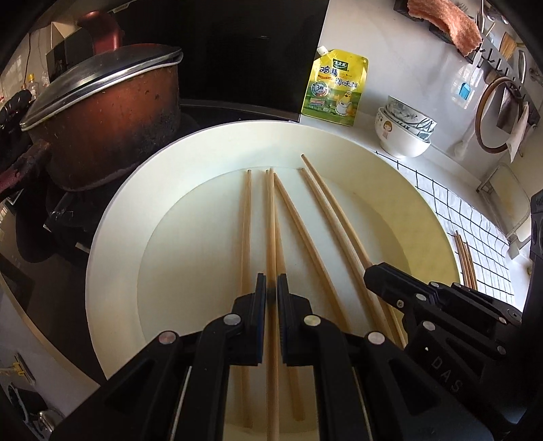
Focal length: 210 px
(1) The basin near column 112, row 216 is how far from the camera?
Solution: 11.1 cm
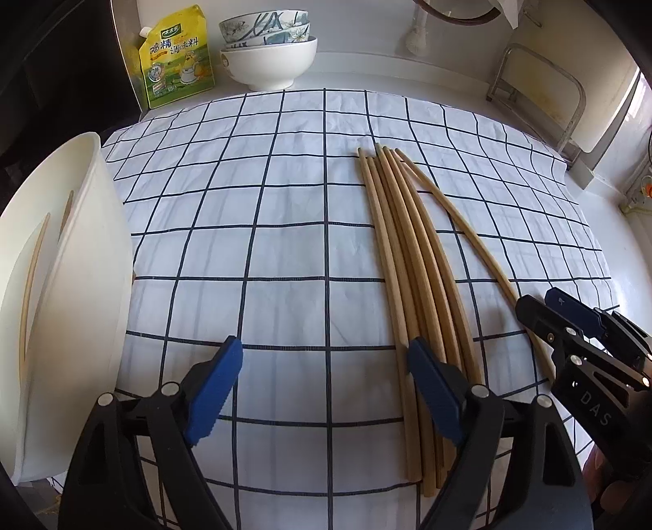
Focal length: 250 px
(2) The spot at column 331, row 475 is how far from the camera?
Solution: 9.1 cm
